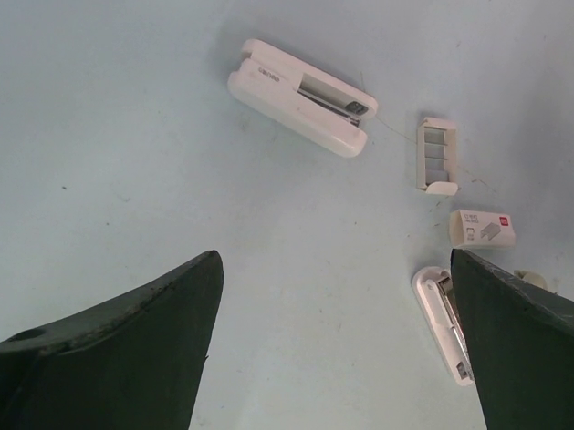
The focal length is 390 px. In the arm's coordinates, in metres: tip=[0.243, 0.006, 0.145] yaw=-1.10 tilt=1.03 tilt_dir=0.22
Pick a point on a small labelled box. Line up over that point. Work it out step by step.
Small labelled box: pixel (479, 229)
Spot straight below the gripper: (263, 256)
Offset right in the picture ≈ 0.175 m
Offset up in the picture ≈ 0.021 m
Picture right, in the arm's axes = (cos(yaw), sin(yaw)) = (cos(-1.10), sin(-1.10)) = (0.454, -0.891)
Picture up, in the arm's axes = (-sin(yaw), cos(yaw)) = (0.891, 0.454)
Move = offset right * picture right + offset up * picture up = 0.175 * (0.454, -0.891) + 0.021 * (0.891, 0.454) = (0.098, -0.146) m
New position = tip + move = (0.243, 0.006) + (0.098, -0.146) = (0.341, -0.140) m
Length of the move = sqrt(0.098^2 + (-0.146)^2) = 0.176 m
Lined up to begin with (within 0.02 m)? 0.176 >= 0.02, so no
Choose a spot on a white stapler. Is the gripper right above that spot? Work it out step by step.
White stapler: pixel (307, 99)
Spot straight below the gripper: (263, 256)
Offset right in the picture ≈ 0.023 m
Offset up in the picture ≈ 0.106 m
Picture right, in the arm's axes = (cos(yaw), sin(yaw)) = (cos(-1.10), sin(-1.10)) = (0.454, -0.891)
Picture up, in the arm's axes = (-sin(yaw), cos(yaw)) = (0.891, 0.454)
Move = offset right * picture right + offset up * picture up = 0.023 * (0.454, -0.891) + 0.106 * (0.891, 0.454) = (0.105, 0.028) m
New position = tip + move = (0.243, 0.006) + (0.105, 0.028) = (0.348, 0.034) m
Length of the move = sqrt(0.105^2 + 0.028^2) = 0.109 m
Lined up (within 0.02 m)? 0.109 >= 0.02, so no
